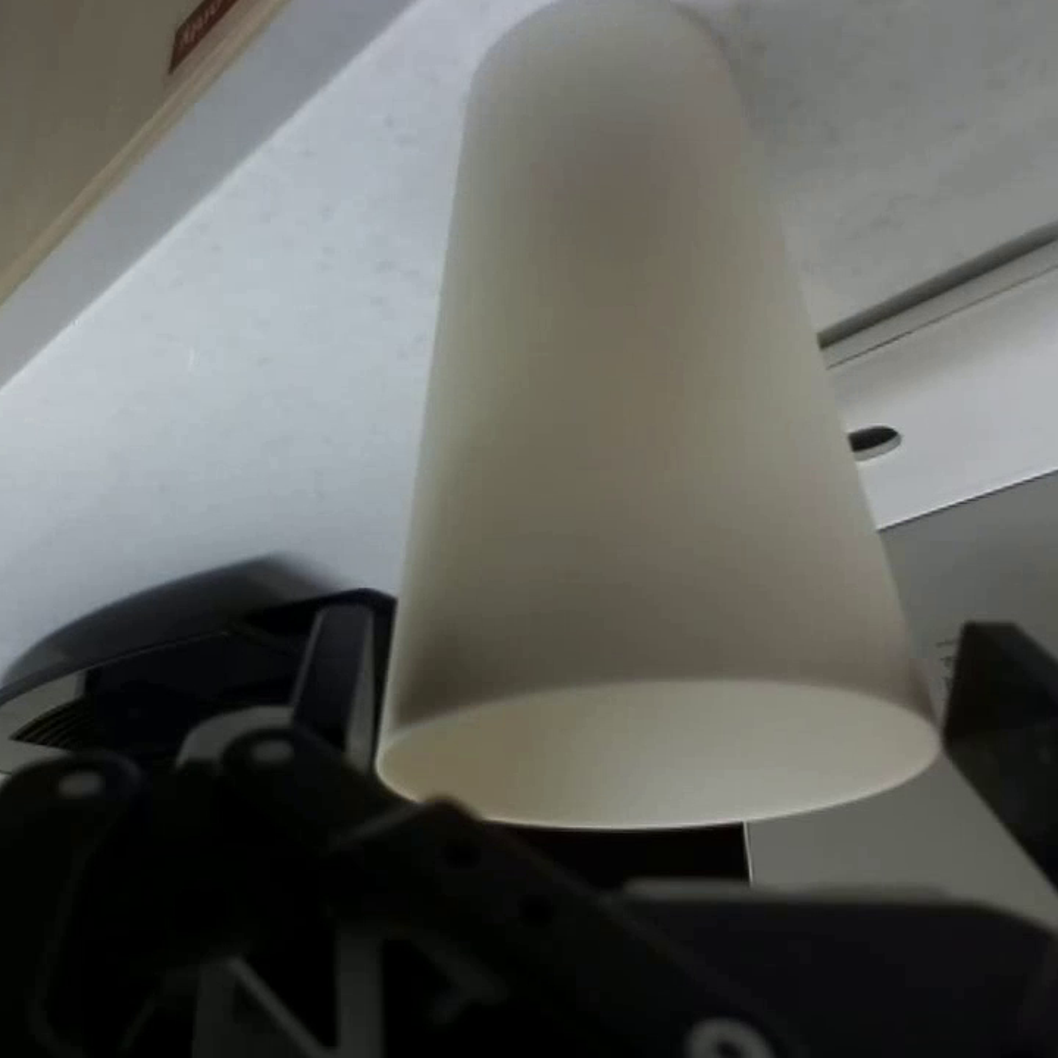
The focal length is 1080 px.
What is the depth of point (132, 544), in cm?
44.0
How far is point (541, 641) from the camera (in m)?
0.14
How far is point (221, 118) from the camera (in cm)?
28.1
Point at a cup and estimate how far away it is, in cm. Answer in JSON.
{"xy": [637, 412], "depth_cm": 15.6}
